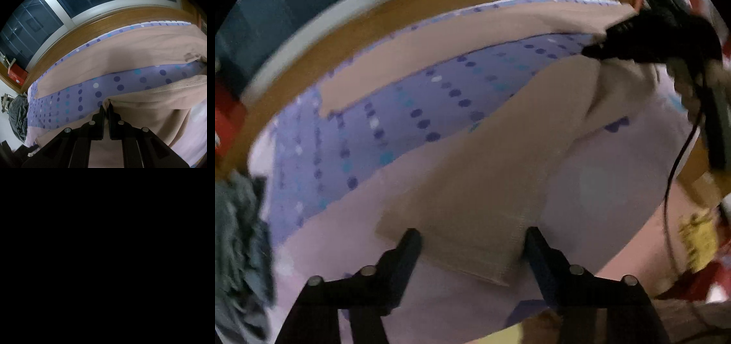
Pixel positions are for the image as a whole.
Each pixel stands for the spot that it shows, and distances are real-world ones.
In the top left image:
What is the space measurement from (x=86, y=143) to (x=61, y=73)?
0.807 ft

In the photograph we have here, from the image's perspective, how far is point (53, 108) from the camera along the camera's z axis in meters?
0.187

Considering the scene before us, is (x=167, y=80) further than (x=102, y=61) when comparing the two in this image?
No

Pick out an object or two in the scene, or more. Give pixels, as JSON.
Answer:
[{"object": "wooden window sill", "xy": [103, 26]}, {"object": "ribbed band", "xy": [174, 85]}]

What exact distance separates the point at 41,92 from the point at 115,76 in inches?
12.51

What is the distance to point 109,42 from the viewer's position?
20.9cm

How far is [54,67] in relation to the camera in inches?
11.15

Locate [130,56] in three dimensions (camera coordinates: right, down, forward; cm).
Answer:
(5.6, -6.7, 15.7)

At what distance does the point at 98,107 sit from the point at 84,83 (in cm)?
7.0

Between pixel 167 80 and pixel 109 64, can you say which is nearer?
pixel 167 80

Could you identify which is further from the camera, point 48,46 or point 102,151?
point 48,46

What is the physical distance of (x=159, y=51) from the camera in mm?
132

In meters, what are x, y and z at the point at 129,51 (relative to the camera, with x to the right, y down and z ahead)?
(0.056, -0.083, 0.165)

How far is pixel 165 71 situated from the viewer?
11.2cm

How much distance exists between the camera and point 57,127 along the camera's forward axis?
15.1cm

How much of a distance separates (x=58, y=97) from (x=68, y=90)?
0.147ft

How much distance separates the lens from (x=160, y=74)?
0.114 m

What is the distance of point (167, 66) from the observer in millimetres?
113
